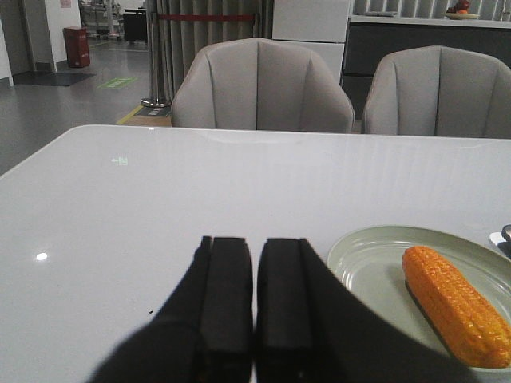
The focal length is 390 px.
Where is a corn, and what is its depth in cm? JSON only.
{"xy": [474, 331], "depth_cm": 28.8}
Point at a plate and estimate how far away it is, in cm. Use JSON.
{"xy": [364, 258], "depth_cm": 42.1}
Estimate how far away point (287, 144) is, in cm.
79.1
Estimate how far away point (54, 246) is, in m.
0.444
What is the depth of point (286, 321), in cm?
7.9
